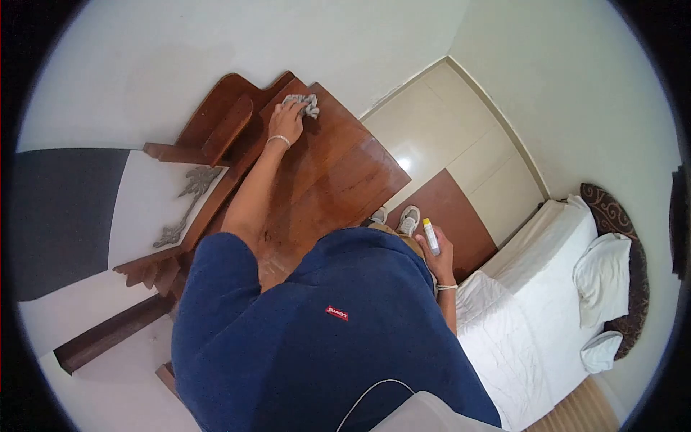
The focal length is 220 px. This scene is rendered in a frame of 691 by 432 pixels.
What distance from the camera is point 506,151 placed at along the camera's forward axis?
3.737 feet

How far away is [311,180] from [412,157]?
865mm

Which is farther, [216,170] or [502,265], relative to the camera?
[502,265]

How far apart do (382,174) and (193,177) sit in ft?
1.918

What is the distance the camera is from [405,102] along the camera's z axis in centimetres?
120.8

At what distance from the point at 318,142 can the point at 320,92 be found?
0.582 feet

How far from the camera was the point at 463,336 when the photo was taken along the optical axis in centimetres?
85.9

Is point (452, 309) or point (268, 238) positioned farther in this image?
point (268, 238)

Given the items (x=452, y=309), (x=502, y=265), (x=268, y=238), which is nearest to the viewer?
(x=452, y=309)

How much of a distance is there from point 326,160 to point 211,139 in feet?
1.187

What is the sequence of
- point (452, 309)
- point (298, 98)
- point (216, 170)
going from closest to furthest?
point (452, 309), point (298, 98), point (216, 170)

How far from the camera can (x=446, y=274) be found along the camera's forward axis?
0.491 m

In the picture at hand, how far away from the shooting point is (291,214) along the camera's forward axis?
2.394 ft

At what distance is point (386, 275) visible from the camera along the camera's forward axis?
336mm

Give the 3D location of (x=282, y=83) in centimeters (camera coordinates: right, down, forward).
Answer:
(-18.6, -39.5, 51.5)

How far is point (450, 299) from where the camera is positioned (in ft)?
1.538

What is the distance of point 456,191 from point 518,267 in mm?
627

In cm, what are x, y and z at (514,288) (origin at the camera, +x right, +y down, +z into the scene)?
(77.7, 30.5, 79.4)

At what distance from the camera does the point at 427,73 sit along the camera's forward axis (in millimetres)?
1129

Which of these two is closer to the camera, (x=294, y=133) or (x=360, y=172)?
(x=294, y=133)

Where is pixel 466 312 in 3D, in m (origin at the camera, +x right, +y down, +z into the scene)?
(0.577, 0.435, 0.916)

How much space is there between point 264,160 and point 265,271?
1.558 feet

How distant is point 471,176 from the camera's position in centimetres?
123.8
